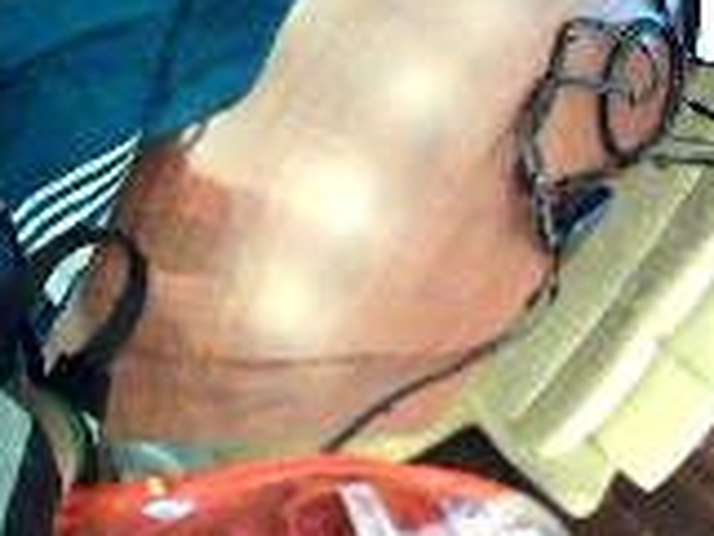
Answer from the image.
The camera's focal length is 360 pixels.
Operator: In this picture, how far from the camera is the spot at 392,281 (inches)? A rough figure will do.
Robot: 10
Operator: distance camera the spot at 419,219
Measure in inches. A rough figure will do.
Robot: 9
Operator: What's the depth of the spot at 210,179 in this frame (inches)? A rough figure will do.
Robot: 7
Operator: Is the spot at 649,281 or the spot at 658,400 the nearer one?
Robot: spot at 649,281
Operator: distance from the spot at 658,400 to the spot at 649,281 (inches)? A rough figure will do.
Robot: 28
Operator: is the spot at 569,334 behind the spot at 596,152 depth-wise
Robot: Yes.
